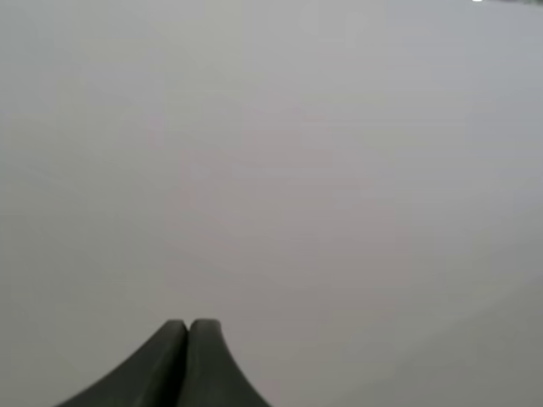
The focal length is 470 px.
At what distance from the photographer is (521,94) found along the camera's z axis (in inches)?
15.46

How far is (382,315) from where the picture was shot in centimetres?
42.6

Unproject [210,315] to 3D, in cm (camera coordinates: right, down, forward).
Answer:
(-5.4, 10.0, 41.1)

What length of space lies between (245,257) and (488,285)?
0.726ft

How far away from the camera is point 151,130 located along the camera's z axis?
0.373 m

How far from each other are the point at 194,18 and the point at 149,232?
176 millimetres

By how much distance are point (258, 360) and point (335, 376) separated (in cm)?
7.4

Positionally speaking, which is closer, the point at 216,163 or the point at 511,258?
the point at 216,163

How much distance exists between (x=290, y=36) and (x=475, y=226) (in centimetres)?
22.7

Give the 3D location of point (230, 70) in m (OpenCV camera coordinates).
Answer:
(-0.033, -0.106, 0.369)

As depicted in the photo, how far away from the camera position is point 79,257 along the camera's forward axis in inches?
15.33

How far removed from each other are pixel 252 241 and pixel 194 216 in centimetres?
5.5

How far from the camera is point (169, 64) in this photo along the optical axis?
36.4 cm

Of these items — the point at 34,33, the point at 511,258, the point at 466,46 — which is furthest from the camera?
the point at 511,258

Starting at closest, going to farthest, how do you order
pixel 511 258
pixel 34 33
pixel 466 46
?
pixel 34 33 < pixel 466 46 < pixel 511 258

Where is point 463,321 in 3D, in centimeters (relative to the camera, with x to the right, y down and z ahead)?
(17.5, 10.8, 43.4)

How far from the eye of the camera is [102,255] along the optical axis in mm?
391

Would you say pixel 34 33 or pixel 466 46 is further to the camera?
pixel 466 46

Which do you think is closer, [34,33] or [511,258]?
[34,33]

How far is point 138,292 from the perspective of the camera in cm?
40.1

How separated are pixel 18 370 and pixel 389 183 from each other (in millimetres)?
371

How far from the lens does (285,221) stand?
1.308 ft

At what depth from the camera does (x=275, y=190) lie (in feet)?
1.287
